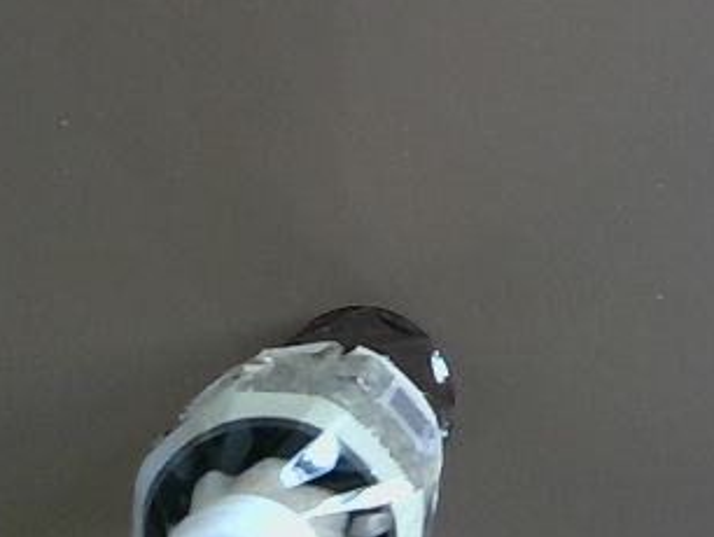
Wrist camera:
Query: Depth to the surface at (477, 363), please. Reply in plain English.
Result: Close to 391mm.
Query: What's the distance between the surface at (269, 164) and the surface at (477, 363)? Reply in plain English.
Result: approx 104mm
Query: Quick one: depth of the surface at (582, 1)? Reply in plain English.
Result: Estimated at 377mm.
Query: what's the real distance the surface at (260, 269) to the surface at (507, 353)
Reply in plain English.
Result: Around 94mm, point to point.
